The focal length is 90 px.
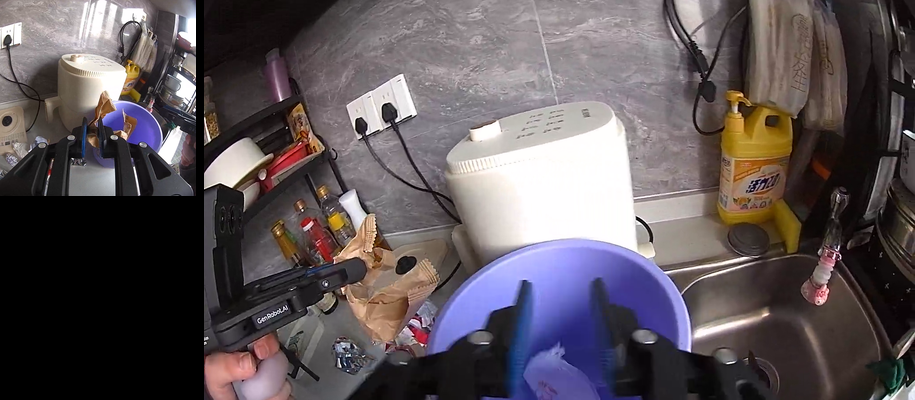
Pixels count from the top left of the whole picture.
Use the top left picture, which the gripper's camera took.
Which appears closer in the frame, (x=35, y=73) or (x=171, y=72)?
(x=35, y=73)

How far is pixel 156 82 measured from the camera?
2.054 feet

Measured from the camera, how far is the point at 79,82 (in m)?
0.208

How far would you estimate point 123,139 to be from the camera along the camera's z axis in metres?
0.074

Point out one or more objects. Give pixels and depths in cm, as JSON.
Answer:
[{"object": "bench", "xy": [91, 175], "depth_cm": 22.4}, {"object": "cream appliance", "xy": [90, 83], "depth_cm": 21.1}, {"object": "purple bucket", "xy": [150, 128], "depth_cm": 25.8}, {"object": "crumpled brown paper bag", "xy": [104, 108], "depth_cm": 13.3}]

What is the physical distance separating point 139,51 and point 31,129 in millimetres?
688

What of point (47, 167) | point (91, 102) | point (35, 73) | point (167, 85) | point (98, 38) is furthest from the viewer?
point (167, 85)

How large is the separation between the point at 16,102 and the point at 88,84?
0.376 meters

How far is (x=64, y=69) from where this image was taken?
222 mm

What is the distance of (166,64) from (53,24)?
746mm

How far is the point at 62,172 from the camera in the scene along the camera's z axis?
0.039m

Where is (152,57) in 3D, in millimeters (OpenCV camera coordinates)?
(398, -283, 546)

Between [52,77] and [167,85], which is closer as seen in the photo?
[52,77]

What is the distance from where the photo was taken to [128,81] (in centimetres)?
56.9

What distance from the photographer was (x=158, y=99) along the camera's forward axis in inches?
23.62

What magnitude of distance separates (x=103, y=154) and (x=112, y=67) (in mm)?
241

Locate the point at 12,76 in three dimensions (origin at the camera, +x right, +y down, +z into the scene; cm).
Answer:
(-34.4, -8.5, 25.9)

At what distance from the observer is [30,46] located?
0.244m
